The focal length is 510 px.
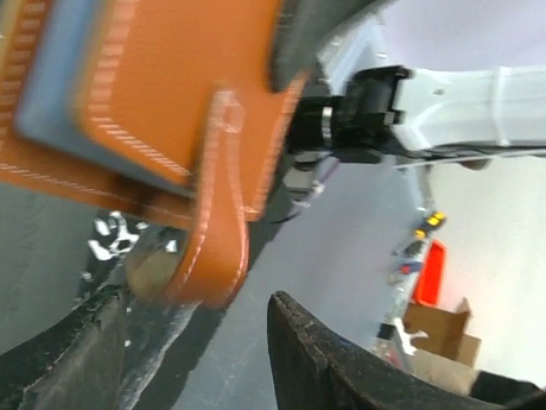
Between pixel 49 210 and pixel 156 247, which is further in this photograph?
pixel 156 247

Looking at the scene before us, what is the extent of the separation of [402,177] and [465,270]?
1693 millimetres

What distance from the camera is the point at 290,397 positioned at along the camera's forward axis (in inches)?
4.13

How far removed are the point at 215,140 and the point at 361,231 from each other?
0.728m

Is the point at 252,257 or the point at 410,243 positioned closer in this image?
the point at 252,257

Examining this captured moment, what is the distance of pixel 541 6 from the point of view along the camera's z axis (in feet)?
2.328

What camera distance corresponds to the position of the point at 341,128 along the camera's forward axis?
54.5 centimetres

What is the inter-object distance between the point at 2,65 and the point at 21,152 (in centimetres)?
1.6

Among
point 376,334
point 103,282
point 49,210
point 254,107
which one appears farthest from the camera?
point 376,334

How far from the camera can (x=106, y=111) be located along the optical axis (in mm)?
83

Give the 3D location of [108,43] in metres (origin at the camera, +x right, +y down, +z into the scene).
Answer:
(-0.026, -0.026, 0.081)

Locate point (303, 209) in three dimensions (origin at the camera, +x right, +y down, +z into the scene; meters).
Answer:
(0.036, 0.007, 0.667)

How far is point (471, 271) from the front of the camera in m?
2.514

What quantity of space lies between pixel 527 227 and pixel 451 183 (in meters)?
0.770

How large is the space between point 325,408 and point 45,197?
11.84 inches

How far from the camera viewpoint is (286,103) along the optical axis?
0.169 meters

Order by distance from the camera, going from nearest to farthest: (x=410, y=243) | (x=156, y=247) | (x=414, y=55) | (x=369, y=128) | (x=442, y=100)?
(x=156, y=247) → (x=442, y=100) → (x=369, y=128) → (x=414, y=55) → (x=410, y=243)

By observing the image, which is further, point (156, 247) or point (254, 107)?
point (156, 247)

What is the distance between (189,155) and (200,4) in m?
0.031

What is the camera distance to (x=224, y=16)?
11.7cm

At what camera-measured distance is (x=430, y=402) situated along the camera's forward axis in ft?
0.232

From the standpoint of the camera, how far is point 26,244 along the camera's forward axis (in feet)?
1.045

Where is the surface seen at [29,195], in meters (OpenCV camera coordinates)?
(-0.159, -0.007, 0.318)
